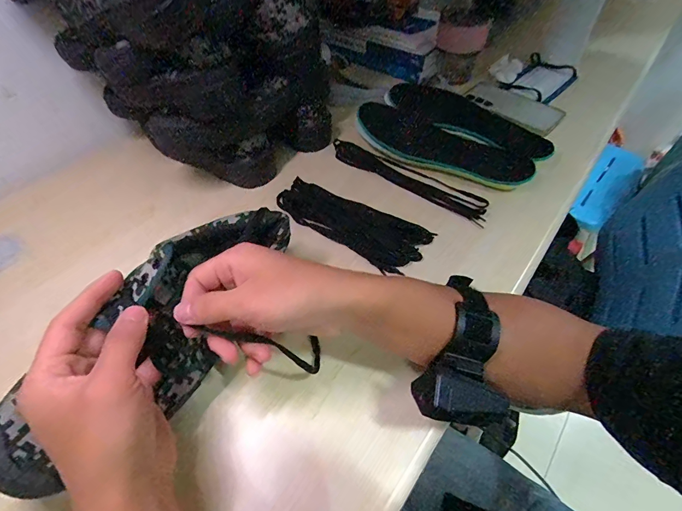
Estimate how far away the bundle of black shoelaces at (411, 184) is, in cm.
51.2
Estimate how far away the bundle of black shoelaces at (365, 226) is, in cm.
44.7
